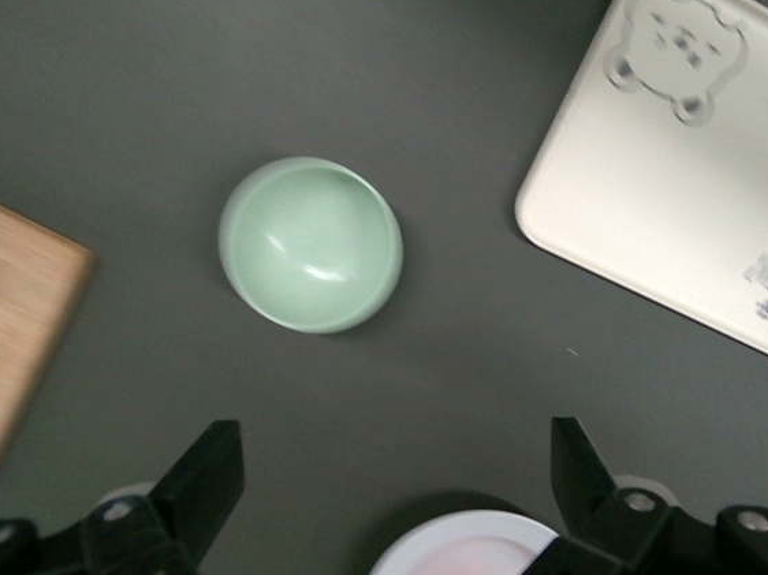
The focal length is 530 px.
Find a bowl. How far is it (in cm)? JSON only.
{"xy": [312, 246], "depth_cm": 45.4}
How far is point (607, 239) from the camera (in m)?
0.482
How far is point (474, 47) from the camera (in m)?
0.451
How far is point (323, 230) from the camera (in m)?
0.452
